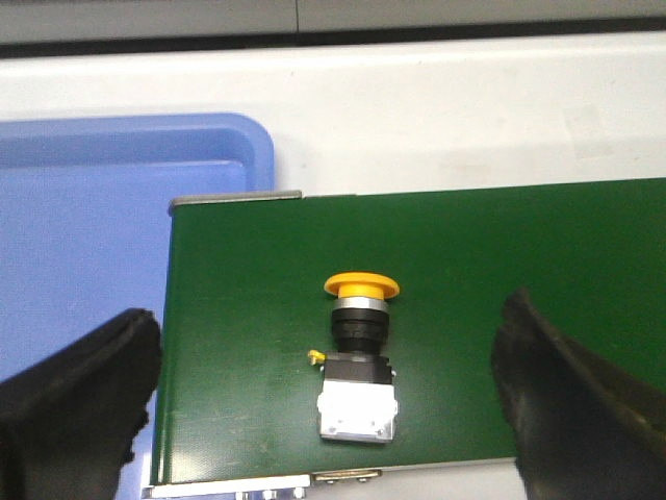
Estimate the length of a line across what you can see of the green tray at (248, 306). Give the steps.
True span ≈ 14.5 cm
Opposite edges: (402, 193), (414, 464)
Apparent span = sqrt((414 - 402)^2 + (464 - 193)^2) = 271 px
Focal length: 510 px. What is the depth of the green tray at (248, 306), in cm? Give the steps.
Distance from the camera = focal length * true span / apparent span = 510 * 14.5 / 271 = 27.3 cm
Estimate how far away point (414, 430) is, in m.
0.247
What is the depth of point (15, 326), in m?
0.340
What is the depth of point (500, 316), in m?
0.272
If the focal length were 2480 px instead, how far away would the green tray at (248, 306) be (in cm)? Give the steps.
Distance from the camera = focal length * true span / apparent span = 2480 * 14.5 / 271 = 132.7 cm
